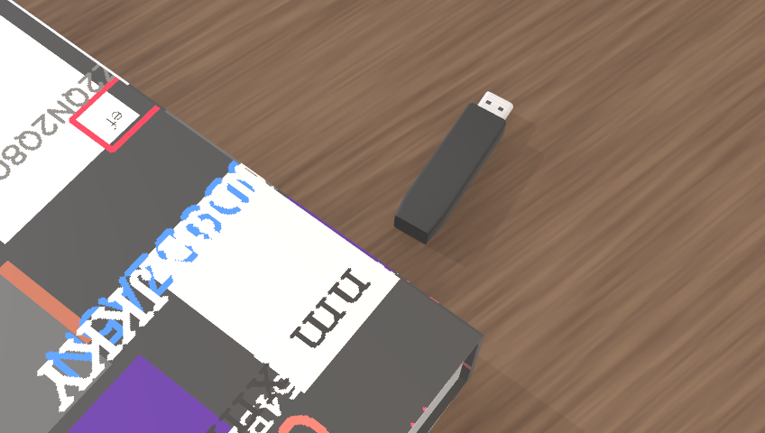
**Question:** How far away from the viewer does pixel (x=408, y=416) sit?
(A) 0.124 metres (B) 0.221 metres
**Answer:** B

**Question:** how far past pixel (x=264, y=381) is pixel (x=622, y=277), depth-wise
(A) 0.095 metres (B) 0.044 metres
**Answer:** B

**Question:** Is the distance from the camera to pixel (x=17, y=223) greater than the distance to pixel (x=399, y=191)?
(A) Yes (B) No
**Answer:** B

